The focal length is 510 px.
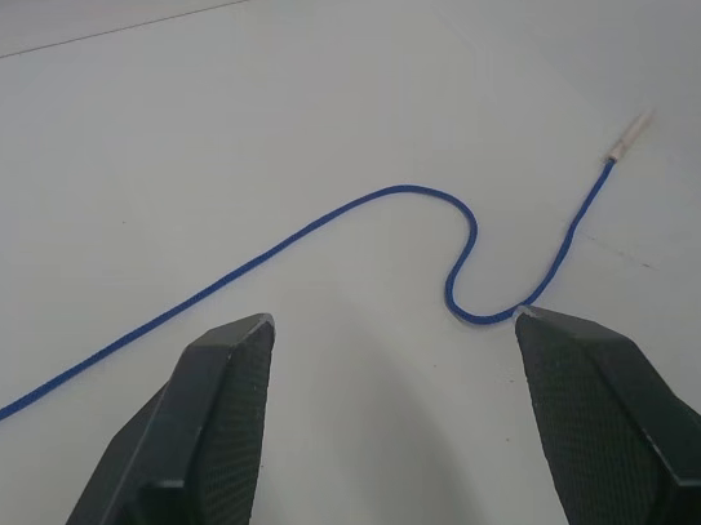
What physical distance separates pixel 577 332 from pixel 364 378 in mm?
84

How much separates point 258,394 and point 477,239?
12.8 cm

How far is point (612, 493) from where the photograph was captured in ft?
0.208

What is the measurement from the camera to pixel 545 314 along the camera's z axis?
0.093m

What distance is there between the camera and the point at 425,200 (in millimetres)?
205

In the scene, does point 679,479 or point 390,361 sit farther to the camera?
point 390,361

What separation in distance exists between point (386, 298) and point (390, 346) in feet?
0.064

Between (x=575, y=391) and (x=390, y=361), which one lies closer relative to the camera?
(x=575, y=391)

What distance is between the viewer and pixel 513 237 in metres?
0.190

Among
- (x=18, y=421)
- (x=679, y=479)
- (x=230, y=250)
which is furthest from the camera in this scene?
(x=230, y=250)

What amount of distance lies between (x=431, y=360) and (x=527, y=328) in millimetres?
62

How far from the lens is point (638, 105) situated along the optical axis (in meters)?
0.250

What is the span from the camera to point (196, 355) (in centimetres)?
7.0

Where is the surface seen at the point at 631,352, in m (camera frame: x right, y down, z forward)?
(0.040, 0.013, 0.070)

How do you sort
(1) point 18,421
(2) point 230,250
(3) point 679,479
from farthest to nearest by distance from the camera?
(2) point 230,250, (1) point 18,421, (3) point 679,479

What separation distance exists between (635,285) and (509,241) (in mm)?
45

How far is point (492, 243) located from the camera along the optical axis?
188 millimetres

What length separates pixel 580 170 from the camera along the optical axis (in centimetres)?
21.7

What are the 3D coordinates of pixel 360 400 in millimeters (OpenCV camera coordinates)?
(3, 40, 147)

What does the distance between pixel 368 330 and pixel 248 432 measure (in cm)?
9.2

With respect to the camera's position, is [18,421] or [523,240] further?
[523,240]

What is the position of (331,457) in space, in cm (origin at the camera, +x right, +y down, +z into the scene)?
(-0.5, 5.3, 13.7)

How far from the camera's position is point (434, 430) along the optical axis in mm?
139
